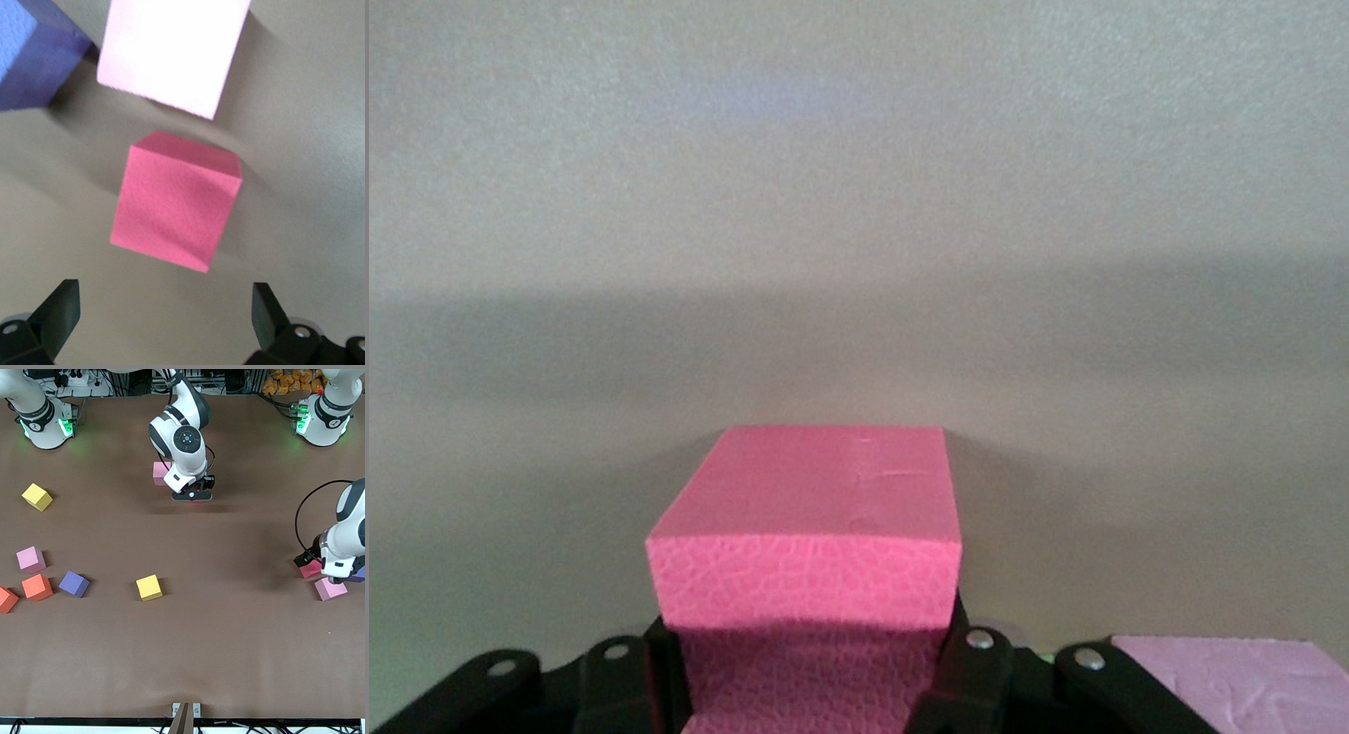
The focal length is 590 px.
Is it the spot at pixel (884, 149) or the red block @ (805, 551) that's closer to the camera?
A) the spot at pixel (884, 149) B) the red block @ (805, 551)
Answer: B)
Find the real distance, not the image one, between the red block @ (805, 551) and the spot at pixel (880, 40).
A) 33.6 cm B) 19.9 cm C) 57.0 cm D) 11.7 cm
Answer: D)
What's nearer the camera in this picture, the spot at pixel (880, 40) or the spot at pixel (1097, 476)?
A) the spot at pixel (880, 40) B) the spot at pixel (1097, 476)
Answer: A)
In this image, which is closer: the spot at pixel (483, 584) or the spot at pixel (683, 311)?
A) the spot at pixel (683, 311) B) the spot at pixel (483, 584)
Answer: A)
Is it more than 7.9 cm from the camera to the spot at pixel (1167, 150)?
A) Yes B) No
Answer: A)
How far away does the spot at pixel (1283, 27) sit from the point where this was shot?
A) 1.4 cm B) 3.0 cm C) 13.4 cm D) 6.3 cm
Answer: C)
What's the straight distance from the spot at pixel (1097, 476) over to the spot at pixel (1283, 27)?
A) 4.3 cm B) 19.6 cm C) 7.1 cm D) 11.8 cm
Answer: D)
